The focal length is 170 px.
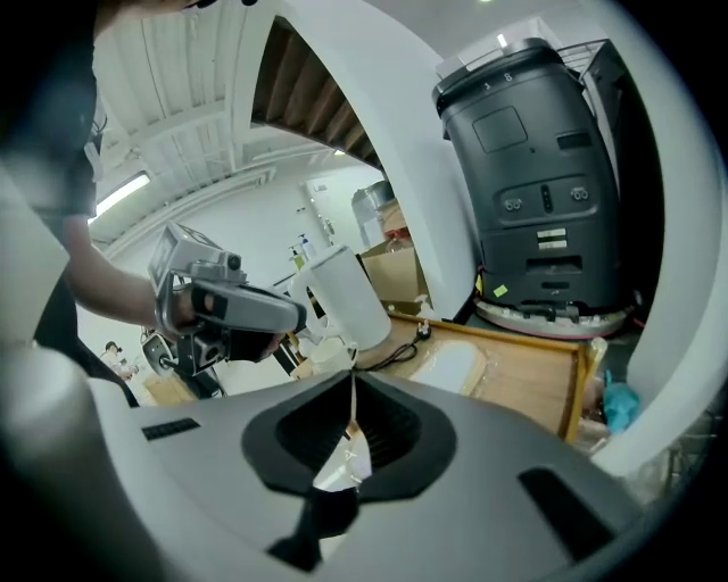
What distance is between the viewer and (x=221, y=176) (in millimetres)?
2169

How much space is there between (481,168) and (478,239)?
55.3 centimetres

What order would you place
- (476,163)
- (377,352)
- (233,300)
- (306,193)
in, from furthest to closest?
(306,193) > (476,163) > (377,352) > (233,300)

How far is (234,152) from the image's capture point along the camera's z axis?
159.3 cm

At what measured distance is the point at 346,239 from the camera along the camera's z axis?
350.2cm

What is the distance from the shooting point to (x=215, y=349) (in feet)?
0.47

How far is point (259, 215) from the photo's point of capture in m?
2.71

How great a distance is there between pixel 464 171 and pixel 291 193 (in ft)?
10.69

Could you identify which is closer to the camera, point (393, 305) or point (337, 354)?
point (337, 354)

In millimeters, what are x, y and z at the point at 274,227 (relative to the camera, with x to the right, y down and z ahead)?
(-1476, -1145, 2847)

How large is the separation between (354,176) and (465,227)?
358.7 centimetres

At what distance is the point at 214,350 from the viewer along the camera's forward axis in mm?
143

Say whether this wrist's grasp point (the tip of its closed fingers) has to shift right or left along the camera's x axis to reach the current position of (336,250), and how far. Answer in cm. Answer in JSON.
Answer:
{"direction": "left", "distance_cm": 3.6}

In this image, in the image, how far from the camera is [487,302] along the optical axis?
69.6cm

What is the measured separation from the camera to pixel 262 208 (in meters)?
2.71

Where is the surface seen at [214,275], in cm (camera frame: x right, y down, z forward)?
(-15.4, -1.7, 15.5)

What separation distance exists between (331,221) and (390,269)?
2869mm

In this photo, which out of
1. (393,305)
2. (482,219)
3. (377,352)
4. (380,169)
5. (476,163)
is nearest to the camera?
(377,352)

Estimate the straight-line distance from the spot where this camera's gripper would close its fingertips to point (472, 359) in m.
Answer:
0.25

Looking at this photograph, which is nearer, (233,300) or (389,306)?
(233,300)

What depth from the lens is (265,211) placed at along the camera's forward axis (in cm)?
274.8

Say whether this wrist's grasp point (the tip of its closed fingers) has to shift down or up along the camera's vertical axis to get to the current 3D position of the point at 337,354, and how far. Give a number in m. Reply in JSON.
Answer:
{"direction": "down", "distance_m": 0.080}

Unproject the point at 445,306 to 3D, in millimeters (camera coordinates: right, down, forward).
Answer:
(417, 72, 750)

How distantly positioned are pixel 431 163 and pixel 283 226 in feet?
9.48

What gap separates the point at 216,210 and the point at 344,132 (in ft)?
7.92

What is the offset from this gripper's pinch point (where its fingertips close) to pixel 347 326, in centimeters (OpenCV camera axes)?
(-1.4, 3.4, 30.4)

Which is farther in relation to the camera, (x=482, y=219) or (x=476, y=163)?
(x=482, y=219)
